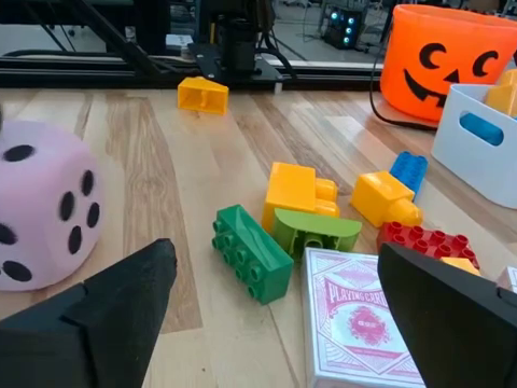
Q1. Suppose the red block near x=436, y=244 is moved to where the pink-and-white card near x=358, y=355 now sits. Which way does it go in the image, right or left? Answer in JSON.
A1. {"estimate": "left"}

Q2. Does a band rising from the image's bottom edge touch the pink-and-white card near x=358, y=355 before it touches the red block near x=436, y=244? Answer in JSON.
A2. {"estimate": "yes"}

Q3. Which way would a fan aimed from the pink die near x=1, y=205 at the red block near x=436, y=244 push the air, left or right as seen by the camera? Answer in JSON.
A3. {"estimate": "right"}

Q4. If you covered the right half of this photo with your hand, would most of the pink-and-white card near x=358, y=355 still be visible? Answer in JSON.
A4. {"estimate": "no"}

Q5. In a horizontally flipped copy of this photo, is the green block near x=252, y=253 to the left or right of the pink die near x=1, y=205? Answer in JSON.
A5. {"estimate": "left"}

